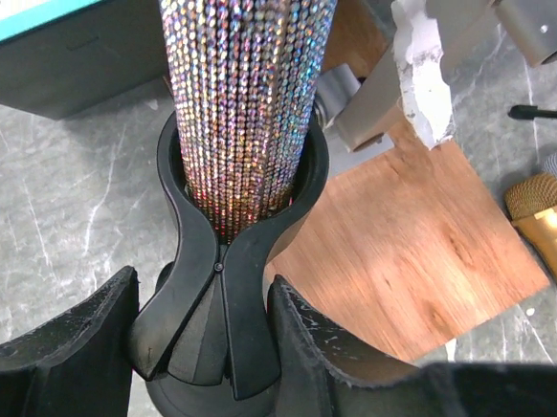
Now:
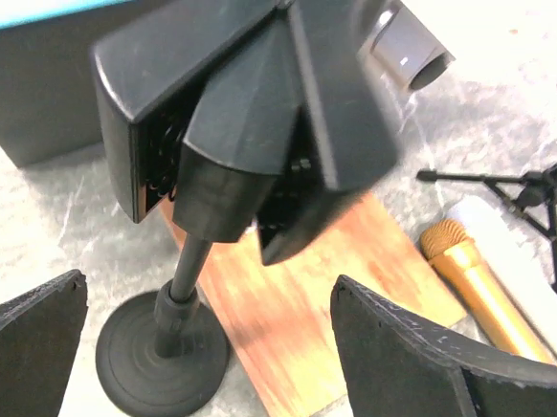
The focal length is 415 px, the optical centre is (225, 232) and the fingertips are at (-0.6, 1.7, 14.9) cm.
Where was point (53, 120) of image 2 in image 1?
[85, 84]
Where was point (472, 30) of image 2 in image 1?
out of view
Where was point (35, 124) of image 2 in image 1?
[68, 92]
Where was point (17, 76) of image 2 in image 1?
[35, 69]
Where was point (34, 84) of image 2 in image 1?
[57, 69]
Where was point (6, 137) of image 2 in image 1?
[37, 107]
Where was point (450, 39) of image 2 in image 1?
out of view
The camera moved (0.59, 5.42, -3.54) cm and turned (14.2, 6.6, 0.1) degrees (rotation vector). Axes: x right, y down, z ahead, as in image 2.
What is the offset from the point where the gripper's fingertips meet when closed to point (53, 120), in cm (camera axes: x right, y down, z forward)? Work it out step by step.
Same point in image 1: (85, 84)
Lens distortion: small
Corrected for the turn = (85, 84) rotated by (-14.2, -6.6, -0.1) degrees = (39, 189)
Disparity in y = 189 - 120 = 69 px
Pixels from centre = 189 - 232 = -43 px
Depth = (focal length * move down - pixels from centre * move ahead) / disparity = (415 * 5.42 - (-43) * (-3.54)) / 69 = (2249.3 - 152.22) / 69 = 2097.08 / 69 = 30.4 cm
Right of the camera ~ -12.8 cm
Down from the camera ~ -8.3 cm
From the fingertips = (right, down, depth) - fingertips = (-12.8, -8.3, 30.4) - (-0.6, 1.7, 14.9) = (-12.2, -10.0, 15.5) cm
Is that point where the fingertips would close? no
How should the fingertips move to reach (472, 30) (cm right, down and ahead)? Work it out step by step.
Same point in image 1: out of view, so can't triangulate
Estimated depth ~ 19.1 cm
Right of the camera ~ 11.5 cm
Down from the camera ~ -9.4 cm
From the fingertips = (right, down, depth) - fingertips = (11.5, -9.4, 19.1) - (-0.6, 1.7, 14.9) = (12.1, -11.1, 4.2) cm
Is that point where the fingertips would close? no
